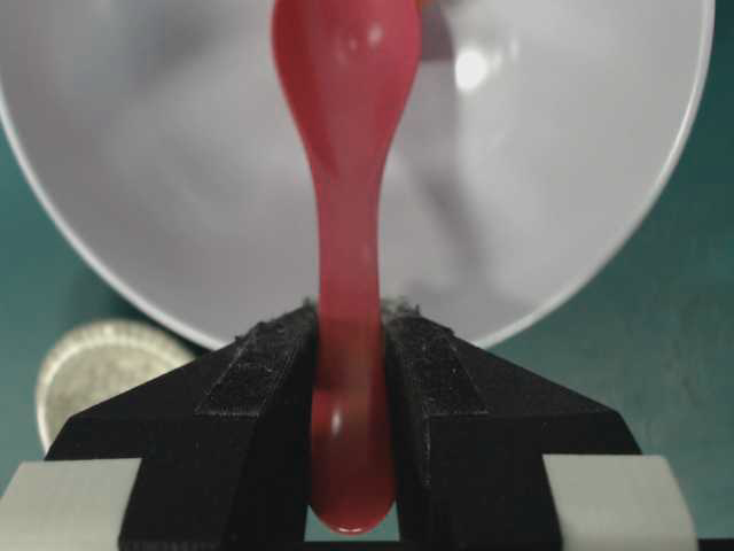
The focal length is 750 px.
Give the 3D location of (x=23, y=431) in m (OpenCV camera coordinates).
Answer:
(-0.126, 0.054, 0.277)

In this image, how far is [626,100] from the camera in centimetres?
16.7

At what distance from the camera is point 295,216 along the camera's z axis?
0.21m

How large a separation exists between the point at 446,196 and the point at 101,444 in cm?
13.7

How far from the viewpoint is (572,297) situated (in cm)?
23.3

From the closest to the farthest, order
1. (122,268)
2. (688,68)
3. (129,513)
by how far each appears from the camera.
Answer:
(129,513) → (688,68) → (122,268)

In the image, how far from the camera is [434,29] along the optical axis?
201 mm

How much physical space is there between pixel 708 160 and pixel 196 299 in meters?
0.15

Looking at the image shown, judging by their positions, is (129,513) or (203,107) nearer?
(129,513)

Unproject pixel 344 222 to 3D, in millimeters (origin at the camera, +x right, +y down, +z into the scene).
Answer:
(-4, -14, 162)

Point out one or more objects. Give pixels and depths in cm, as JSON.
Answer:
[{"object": "bowl", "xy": [574, 171], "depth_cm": 17.7}, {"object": "spoon", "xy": [343, 171], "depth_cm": 16.5}]

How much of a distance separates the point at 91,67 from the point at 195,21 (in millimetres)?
33

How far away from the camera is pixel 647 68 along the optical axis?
0.533ft

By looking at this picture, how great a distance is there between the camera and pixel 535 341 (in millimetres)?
239

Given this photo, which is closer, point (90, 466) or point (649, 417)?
point (90, 466)

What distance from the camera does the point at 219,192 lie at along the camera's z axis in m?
0.20

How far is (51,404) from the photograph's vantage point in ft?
0.79

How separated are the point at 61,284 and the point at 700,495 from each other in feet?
0.74
